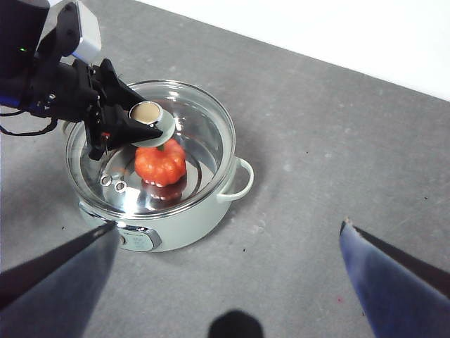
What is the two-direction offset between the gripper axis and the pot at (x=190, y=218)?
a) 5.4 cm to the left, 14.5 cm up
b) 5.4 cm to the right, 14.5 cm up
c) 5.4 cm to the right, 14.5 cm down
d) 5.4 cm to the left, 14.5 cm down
d
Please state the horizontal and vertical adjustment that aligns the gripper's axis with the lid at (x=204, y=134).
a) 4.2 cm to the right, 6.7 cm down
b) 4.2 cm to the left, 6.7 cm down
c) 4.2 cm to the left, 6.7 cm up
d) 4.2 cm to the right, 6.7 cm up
b
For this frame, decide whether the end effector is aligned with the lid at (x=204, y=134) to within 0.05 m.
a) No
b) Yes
a
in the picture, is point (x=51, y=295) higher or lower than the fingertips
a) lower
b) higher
a
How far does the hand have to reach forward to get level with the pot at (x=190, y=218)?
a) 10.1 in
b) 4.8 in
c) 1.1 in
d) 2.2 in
a
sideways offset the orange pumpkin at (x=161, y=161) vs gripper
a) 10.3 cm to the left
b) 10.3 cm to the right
a
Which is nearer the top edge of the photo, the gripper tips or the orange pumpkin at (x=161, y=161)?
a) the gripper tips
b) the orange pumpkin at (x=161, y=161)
b
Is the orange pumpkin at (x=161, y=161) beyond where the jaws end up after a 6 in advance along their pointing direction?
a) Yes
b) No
a
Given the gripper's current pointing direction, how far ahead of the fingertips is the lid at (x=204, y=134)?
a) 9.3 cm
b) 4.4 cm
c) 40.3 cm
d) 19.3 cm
c
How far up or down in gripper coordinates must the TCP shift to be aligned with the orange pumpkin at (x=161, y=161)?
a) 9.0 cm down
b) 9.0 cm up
a
